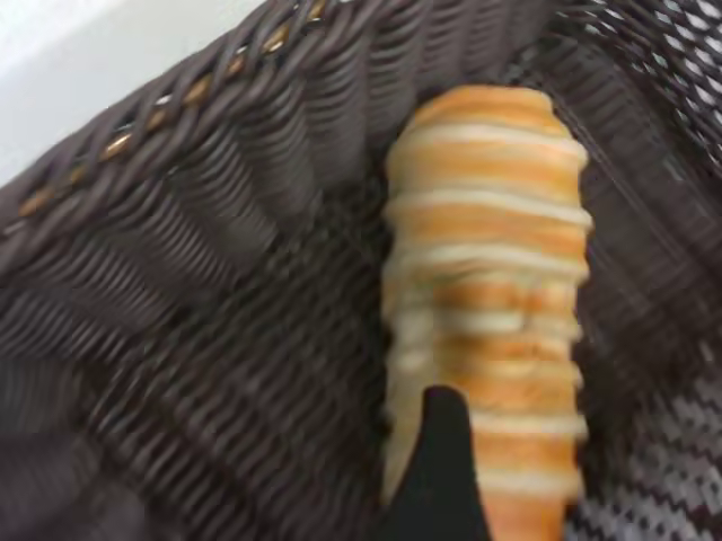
Input: Which is closest to the camera between the point at (280,153) and the point at (671,375)?
Output: point at (280,153)
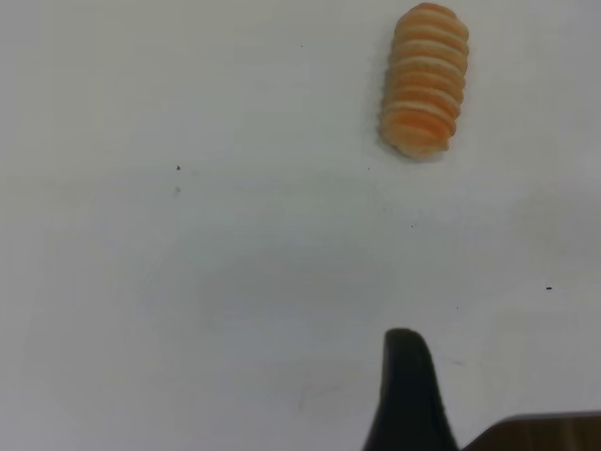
Input: Which is closest to the camera between the point at (125,105) and the point at (265,344)?
Output: point at (265,344)
